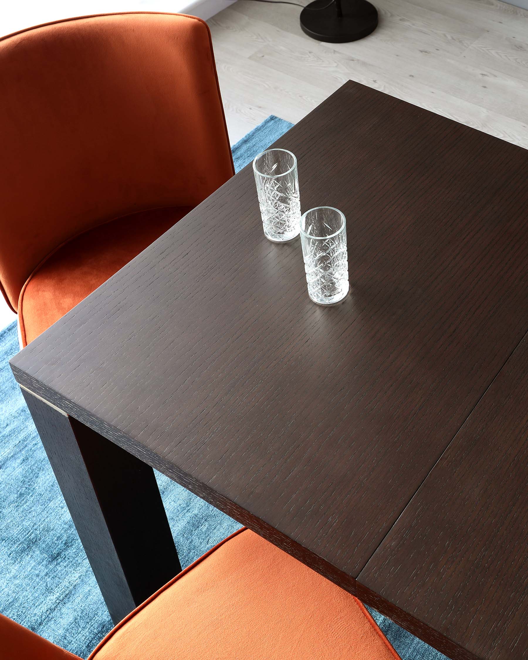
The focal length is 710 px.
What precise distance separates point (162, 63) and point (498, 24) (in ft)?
7.15

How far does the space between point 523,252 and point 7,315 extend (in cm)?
159

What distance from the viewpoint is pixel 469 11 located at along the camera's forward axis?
3.17 m

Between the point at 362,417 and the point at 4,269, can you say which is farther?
the point at 4,269

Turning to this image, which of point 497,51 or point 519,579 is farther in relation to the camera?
point 497,51

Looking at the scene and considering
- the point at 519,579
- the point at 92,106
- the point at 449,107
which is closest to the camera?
the point at 519,579

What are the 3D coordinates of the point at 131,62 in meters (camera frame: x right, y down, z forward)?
(-0.28, -0.56, 1.48)

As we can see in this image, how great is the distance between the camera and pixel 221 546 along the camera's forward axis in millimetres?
1090

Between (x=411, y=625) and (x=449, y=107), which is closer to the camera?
(x=411, y=625)

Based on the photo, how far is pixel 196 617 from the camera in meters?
1.01

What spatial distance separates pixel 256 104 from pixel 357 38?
0.62 metres

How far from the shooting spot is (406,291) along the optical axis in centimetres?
105

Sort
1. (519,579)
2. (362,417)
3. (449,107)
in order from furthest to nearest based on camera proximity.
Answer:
(449,107) → (362,417) → (519,579)

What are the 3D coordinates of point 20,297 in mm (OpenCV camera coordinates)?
(-532, -70, 1547)

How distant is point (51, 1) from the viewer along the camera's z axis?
2801mm

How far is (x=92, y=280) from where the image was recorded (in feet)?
5.08

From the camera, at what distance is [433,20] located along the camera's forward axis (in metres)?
3.14

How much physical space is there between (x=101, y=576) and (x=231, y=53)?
94.5 inches

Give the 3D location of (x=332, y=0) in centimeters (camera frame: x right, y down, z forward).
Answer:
(31, -148, 318)

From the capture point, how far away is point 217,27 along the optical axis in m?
3.21

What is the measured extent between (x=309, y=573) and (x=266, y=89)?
2.28 metres

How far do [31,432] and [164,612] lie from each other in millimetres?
937

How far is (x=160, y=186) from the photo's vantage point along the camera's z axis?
5.43 feet
